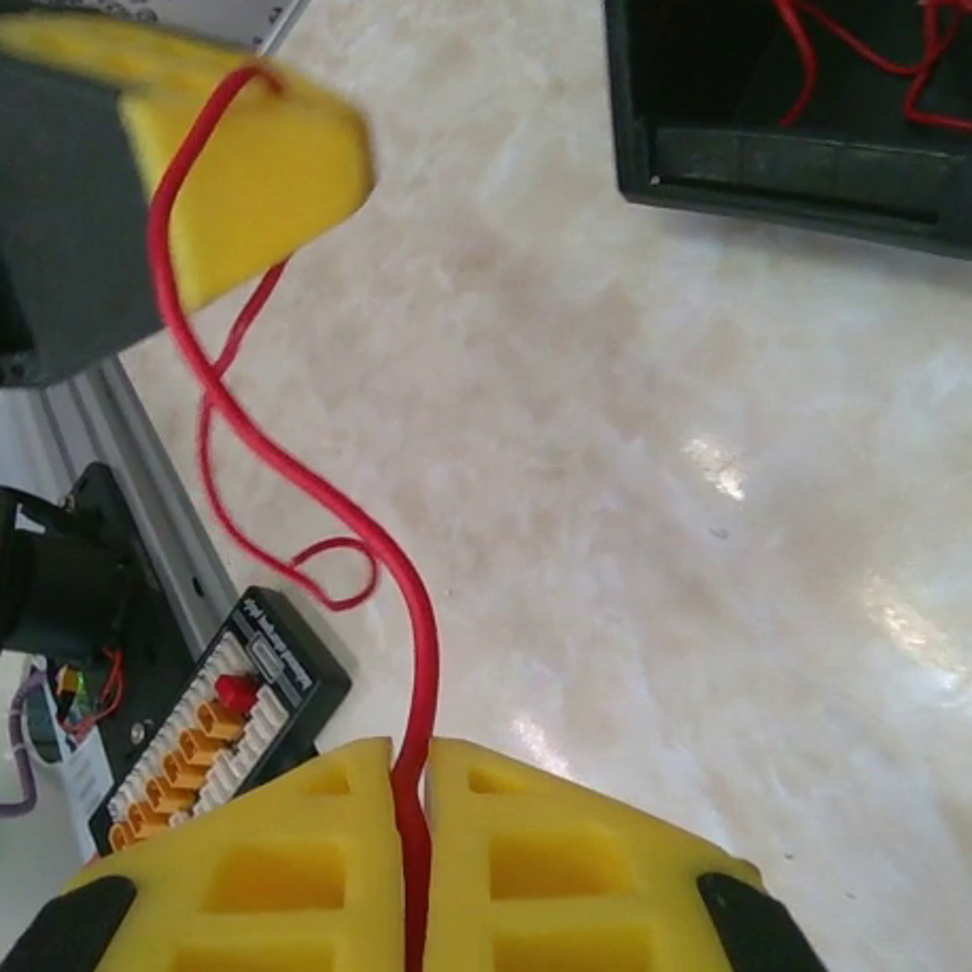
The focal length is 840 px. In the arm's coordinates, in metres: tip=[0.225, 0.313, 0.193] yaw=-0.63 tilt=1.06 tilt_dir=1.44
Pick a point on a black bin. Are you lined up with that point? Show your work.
Black bin: pixel (805, 179)
Where the gripper would land if lowered vertically: (841, 815)
Error right in the image ≈ 0.037 m (as if seen from straight overhead; perspective puts the point's pixel left of the landing spot)
Error up in the image ≈ 0.167 m
Image right, in the arm's axes = (cos(yaw), sin(yaw)) = (cos(-0.63), sin(-0.63)) = (0.808, -0.589)
Image up, in the arm's axes = (-sin(yaw), cos(yaw)) = (0.589, 0.808)
Move = error right × image right + error up × image up = 0.037 × (0.808, -0.589) + 0.167 × (0.589, 0.808) = (0.128, 0.113) m
Goal = tip + move = (0.225, 0.313) + (0.128, 0.113) = (0.353, 0.426) m
Length of the move = √(0.128² + 0.113²) = 0.171 m
Lined up (within 0.02 m)? 0.171 ≥ 0.02, so no
